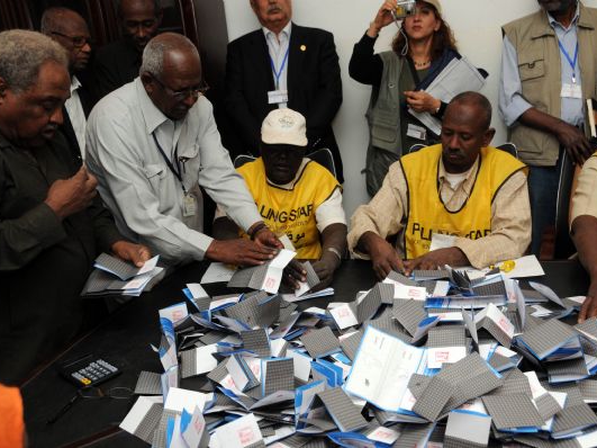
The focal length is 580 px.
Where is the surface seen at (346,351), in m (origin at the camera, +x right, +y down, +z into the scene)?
(0.14, 0.36, 1.63)

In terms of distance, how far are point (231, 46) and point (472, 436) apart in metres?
3.03

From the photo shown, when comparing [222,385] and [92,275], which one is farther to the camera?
[92,275]

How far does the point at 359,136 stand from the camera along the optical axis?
4.31m

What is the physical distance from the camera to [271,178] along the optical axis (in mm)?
2854

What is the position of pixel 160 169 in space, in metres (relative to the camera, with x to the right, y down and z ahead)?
(-0.57, -0.22, 2.38)

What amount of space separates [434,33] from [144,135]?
1925 mm

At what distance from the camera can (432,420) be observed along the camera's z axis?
4.27 feet

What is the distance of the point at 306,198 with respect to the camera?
9.23ft

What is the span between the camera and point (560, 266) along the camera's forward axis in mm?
2185

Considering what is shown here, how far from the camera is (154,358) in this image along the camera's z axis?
5.65 feet

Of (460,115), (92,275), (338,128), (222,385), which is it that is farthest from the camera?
(338,128)

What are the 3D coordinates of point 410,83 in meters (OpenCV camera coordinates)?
(0.66, -0.82, 3.41)

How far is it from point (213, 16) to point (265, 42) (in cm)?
52

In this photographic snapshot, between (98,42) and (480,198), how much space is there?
104 inches

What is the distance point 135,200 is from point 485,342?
4.60 ft

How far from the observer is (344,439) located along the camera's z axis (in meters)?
1.31

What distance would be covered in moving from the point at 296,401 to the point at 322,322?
1.58 feet

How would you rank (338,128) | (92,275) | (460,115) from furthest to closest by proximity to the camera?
(338,128), (460,115), (92,275)

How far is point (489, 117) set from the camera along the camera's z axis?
251 centimetres

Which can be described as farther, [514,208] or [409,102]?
[409,102]

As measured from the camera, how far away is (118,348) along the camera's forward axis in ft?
5.88

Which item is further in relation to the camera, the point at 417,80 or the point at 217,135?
the point at 417,80
